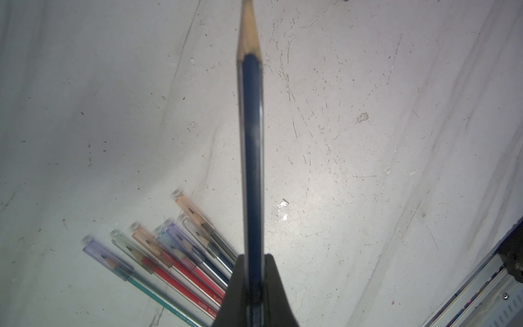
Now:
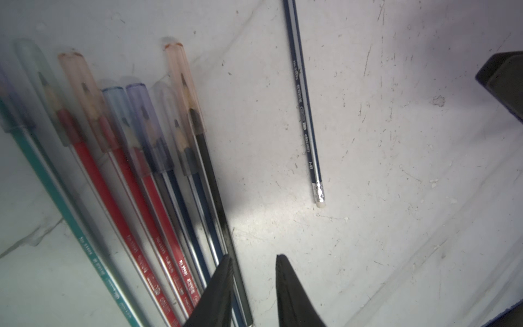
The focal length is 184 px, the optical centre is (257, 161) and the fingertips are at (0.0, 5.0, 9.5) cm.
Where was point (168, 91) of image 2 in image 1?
[186, 218]
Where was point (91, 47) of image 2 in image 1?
[141, 218]
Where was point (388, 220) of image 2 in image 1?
[361, 214]
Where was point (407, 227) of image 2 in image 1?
[380, 211]
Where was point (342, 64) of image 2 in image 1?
[278, 141]
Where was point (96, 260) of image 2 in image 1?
[188, 321]
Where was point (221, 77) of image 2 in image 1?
[209, 194]
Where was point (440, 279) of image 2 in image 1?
[430, 231]
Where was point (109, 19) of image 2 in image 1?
[143, 201]
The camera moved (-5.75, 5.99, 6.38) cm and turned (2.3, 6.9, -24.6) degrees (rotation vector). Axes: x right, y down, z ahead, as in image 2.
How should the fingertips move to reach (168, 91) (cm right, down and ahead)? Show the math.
In image 1: (186, 218)
Lens distortion: small, but non-square pixels can throw off triangulation
Depth by eye ≈ 10.9 cm
Right of the camera ≈ -5.2 cm
Down from the camera ≈ -3.9 cm
From the fingertips = (right, down, depth) - fingertips = (-5.2, -3.9, 10.9) - (0.0, 5.0, 9.5) = (-5.2, -8.9, 1.4) cm
Between the fingers? no
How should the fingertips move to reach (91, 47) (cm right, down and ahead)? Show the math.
In image 1: (141, 218)
Lens distortion: small, but non-square pixels can throw off triangulation
Depth by eye ≈ 9.7 cm
Right of the camera ≈ -8.8 cm
Down from the camera ≈ -5.6 cm
From the fingertips = (right, down, depth) - fingertips = (-8.8, -5.6, 9.7) - (0.0, 5.0, 9.5) = (-8.8, -10.6, 0.2) cm
Between the fingers? no
